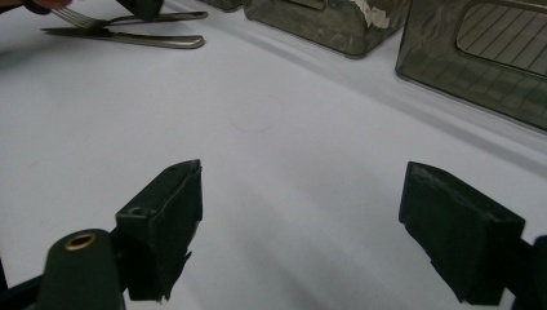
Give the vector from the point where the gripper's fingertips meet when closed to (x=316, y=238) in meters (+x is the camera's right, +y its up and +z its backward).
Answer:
(0.012, -0.034, -0.023)

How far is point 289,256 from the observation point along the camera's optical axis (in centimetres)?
13.2

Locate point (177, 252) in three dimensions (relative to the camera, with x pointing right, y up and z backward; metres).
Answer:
(-0.026, -0.026, -0.075)

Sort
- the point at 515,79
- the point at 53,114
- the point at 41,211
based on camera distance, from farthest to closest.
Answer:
the point at 53,114 → the point at 41,211 → the point at 515,79

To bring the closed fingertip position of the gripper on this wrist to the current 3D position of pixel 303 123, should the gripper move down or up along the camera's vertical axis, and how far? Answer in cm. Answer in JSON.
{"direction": "up", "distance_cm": 2.7}

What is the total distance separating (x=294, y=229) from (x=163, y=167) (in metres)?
0.10

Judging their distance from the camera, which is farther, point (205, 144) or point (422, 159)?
point (205, 144)

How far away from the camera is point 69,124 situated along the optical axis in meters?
0.23

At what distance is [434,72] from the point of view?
0.18m

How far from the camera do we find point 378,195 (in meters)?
0.14

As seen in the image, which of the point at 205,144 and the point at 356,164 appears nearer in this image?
the point at 356,164

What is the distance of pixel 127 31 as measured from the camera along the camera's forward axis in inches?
12.54

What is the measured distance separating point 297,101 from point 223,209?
0.309 feet

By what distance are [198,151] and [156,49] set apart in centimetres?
16.0

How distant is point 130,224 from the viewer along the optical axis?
62 mm

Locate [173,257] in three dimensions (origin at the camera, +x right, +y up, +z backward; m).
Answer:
(-0.026, -0.027, -0.073)

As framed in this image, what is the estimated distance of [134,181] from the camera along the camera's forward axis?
6.96 inches

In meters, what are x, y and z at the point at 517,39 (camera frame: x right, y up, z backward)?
(0.185, 0.087, -0.211)

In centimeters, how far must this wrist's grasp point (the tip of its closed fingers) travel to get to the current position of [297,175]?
4.9

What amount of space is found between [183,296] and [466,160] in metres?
0.16

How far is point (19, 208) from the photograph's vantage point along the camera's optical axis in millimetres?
176

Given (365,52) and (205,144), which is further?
(365,52)

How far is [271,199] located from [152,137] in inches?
4.10

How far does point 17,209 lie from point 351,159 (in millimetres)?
210

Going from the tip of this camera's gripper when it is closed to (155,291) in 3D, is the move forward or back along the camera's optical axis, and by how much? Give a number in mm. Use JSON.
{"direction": "back", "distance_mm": 46}

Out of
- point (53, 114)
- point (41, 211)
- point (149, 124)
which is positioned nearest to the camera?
point (41, 211)

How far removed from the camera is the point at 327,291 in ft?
0.39
